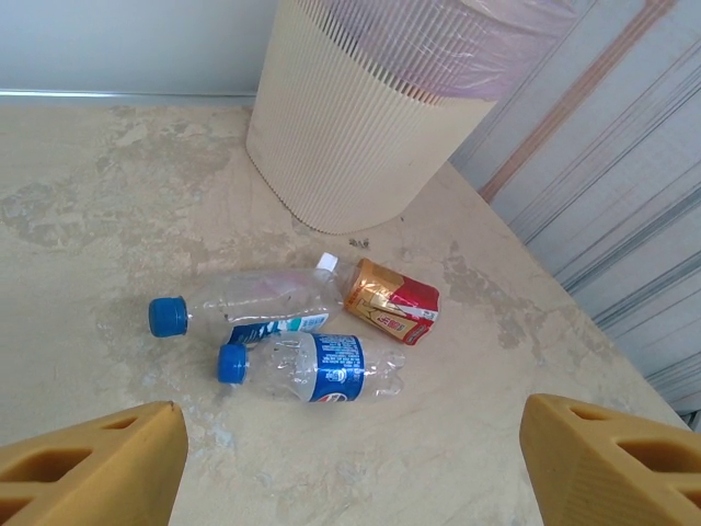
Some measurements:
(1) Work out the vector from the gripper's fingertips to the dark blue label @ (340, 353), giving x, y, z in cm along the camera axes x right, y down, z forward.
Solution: (-0.6, 4.2, 25.6)
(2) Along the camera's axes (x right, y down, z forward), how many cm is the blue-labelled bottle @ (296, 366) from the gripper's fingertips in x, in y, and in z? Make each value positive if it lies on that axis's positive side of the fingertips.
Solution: (-4.0, 4.9, 24.0)
